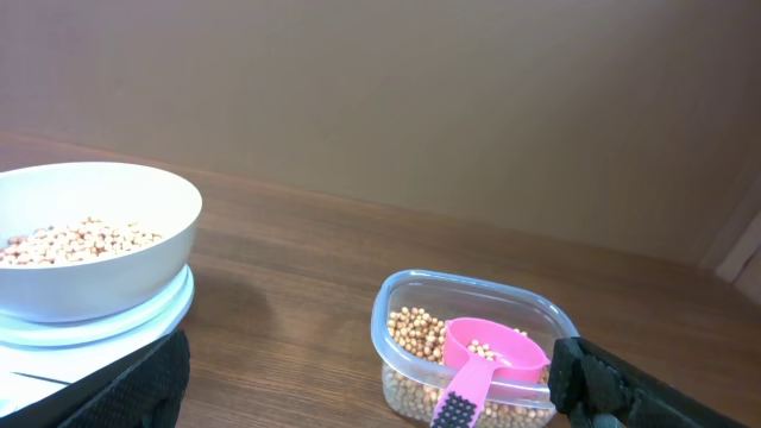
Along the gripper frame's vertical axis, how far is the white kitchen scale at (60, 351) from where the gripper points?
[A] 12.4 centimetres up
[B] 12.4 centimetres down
[B] 12.4 centimetres down
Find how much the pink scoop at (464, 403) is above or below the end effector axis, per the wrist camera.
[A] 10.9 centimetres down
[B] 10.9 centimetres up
[A] 10.9 centimetres down
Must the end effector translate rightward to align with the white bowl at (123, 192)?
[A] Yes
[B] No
[B] No
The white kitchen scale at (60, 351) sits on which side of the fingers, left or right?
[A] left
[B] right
[A] left
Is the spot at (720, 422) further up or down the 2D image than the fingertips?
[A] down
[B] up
[A] down
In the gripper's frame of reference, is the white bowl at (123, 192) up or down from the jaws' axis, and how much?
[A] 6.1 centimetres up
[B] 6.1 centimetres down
[B] 6.1 centimetres down
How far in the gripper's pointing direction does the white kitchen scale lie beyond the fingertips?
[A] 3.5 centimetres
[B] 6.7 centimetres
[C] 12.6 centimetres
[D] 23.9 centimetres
[C] 12.6 centimetres
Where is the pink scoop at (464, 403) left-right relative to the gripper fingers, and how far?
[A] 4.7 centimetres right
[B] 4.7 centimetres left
[A] 4.7 centimetres right
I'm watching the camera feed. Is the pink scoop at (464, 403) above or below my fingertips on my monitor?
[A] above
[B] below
[B] below
